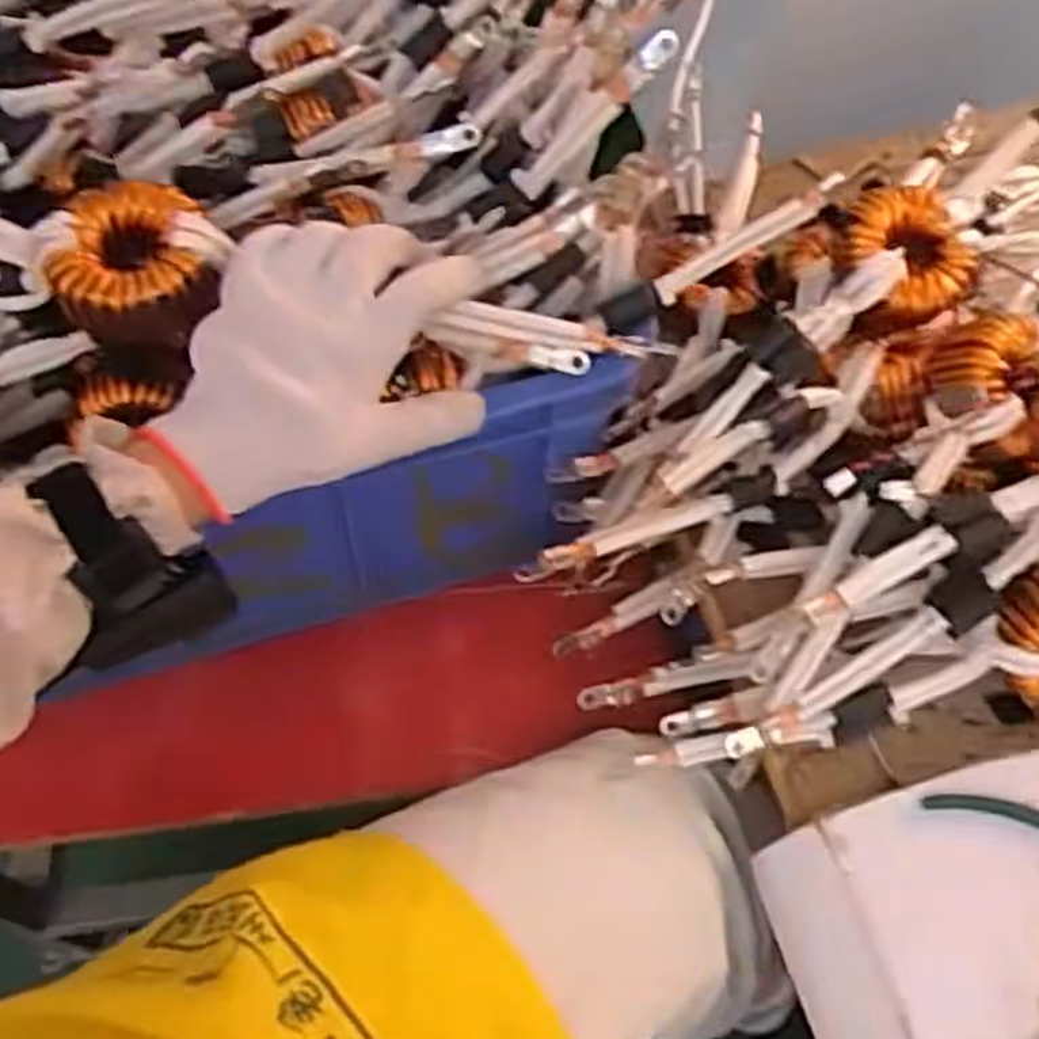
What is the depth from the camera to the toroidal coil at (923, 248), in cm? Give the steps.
Opposite edges: (886, 186), (886, 336)
Physical size across the line of sight ≈ 8.7 cm
Apparent size = 336 - 186 = 150 px
Focal length ≈ 1020 px
Distance from the camera = focal length · physical size / apparent size = 1020 · 8.7 / 150 = 59.2 cm
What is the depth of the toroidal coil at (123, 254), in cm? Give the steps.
Opposite edges: (43, 262), (203, 262)
Physical size across the line of sight ≈ 7.6 cm
Apparent size = 203 - 43 = 160 px
Distance from the camera = focal length · physical size / apparent size = 1020 · 7.6 / 160 = 48.5 cm
